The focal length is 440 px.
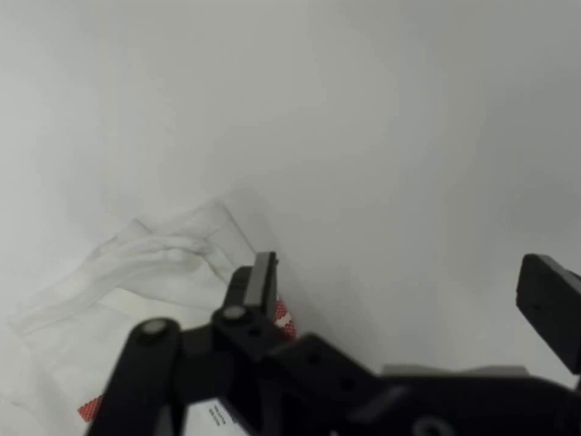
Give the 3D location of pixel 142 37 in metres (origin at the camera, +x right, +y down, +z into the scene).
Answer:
(-0.077, -0.094, 0.236)

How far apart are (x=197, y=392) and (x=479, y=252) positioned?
18.9 cm

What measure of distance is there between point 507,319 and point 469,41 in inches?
6.20

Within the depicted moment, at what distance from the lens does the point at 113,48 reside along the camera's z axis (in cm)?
23.9

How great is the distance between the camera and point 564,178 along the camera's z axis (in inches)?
9.19

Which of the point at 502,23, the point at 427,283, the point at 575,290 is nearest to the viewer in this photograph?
the point at 575,290

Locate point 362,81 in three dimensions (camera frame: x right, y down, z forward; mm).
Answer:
(38, -72, 231)

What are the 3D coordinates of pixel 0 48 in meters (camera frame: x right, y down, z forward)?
(-0.154, -0.090, 0.245)

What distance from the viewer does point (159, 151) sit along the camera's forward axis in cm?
25.1

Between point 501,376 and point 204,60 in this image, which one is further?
point 204,60

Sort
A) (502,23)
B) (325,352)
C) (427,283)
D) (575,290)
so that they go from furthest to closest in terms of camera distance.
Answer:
1. (427,283)
2. (502,23)
3. (575,290)
4. (325,352)

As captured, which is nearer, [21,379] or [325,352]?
[325,352]

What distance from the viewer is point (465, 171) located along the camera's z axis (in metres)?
0.238

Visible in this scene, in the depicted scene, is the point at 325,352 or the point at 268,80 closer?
the point at 325,352

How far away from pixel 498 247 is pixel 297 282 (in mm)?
117

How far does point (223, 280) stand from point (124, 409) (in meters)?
0.173

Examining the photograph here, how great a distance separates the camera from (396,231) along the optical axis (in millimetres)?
249

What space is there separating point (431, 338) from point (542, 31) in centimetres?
17.7

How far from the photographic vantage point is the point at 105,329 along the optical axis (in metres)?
0.276

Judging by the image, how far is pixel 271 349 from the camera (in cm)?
9.6

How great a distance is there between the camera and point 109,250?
26.6 cm

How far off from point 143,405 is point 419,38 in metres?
0.210

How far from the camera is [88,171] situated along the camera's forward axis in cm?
25.8
